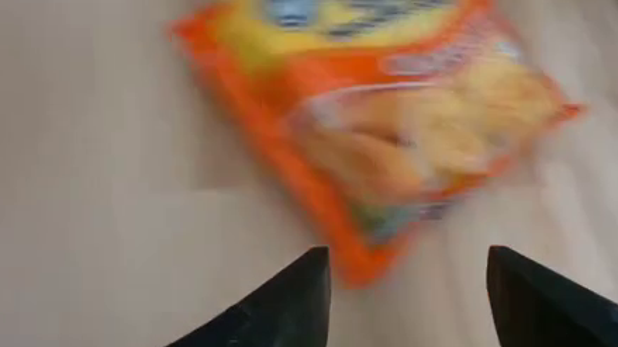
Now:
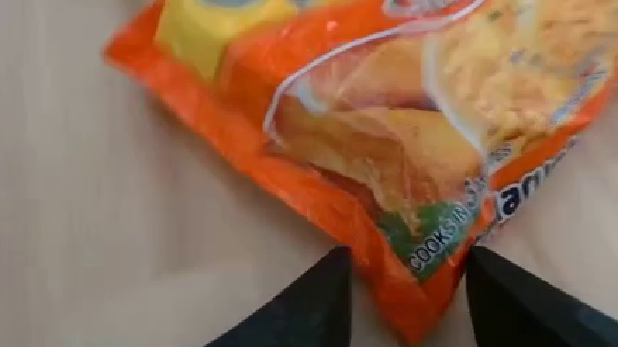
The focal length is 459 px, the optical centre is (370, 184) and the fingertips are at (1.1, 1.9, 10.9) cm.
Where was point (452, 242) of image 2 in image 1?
[398, 229]
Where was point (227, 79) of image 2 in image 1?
[265, 81]
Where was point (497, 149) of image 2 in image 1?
[438, 179]
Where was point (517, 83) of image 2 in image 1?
[461, 140]
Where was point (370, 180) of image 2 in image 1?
[351, 181]
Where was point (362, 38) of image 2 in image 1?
[367, 83]
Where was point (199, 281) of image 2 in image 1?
[207, 202]
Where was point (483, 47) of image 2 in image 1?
[445, 110]
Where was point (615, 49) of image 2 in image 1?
[523, 132]
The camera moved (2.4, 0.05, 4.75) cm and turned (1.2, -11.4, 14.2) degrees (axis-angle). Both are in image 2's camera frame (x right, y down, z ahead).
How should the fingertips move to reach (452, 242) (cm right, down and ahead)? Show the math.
Match in image 1: (398, 229)
Lens distortion: small
With the camera's turn undone = (398, 229) rotated by (-1.2, 11.4, -14.2) degrees = (503, 220)
Disparity in x = 503 - 452 = 51 px
Pixels from centre = 503 - 370 = 133 px
Depth = (focal length × move right - pixels from centre × move ahead) / disparity = (459 × 2.4 - 133 × 4.75) / 51 = (1101.6 - 631.75) / 51 = 469.85 / 51 = 9.2 cm
Right of the camera = (x - centre x) × depth / focal length = (452 - 370) × 9.2 / 459 = 1.6 cm
Down from the camera = (y - centre y) × depth / focal length = (242 - 184) × 9.2 / 459 = 1.2 cm
From the fingertips = (right, down, depth) - fingertips = (1.6, 1.2, 9.2) - (1.1, 1.9, 10.9) = (0.5, -0.7, -1.7) cm
If I closed now, would that point be between the fingertips? maybe
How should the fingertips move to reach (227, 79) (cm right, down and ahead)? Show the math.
Match in image 1: (265, 81)
Lens distortion: small
With the camera's turn undone = (265, 81) rotated by (-1.2, 11.4, -14.2) degrees = (337, 111)
Disparity in x = 337 - 227 = 110 px
Pixels from centre = 337 - 370 = -33 px
Depth = (focal length × move right - pixels from centre × move ahead) / disparity = (459 × 2.4 - (-33) × 4.75) / 110 = (1101.6 - (-156.75)) / 110 = 1258.35 / 110 = 11.4 cm
Right of the camera = (x - centre x) × depth / focal length = (227 - 370) × 11.4 / 459 = -3.6 cm
Down from the camera = (y - centre y) × depth / focal length = (79 - 184) × 11.4 / 459 = -2.6 cm
From the fingertips = (right, down, depth) - fingertips = (-3.6, -2.6, 11.4) - (1.1, 1.9, 10.9) = (-4.7, -4.5, 0.5) cm
If I closed now, would that point be between the fingertips? no
